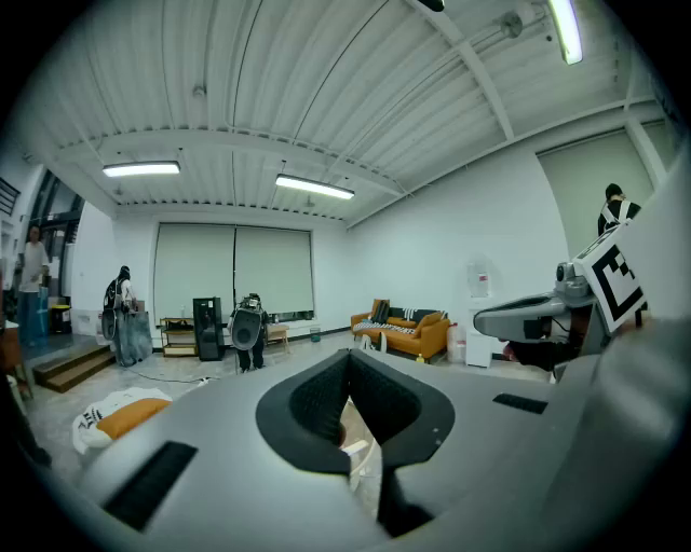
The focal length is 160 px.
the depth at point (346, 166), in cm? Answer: 214.6
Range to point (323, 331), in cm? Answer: 401.1
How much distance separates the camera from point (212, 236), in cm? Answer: 294.6
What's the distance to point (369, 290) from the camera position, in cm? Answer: 400.1
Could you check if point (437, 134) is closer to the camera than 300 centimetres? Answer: Yes.
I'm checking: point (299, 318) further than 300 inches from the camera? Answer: No.
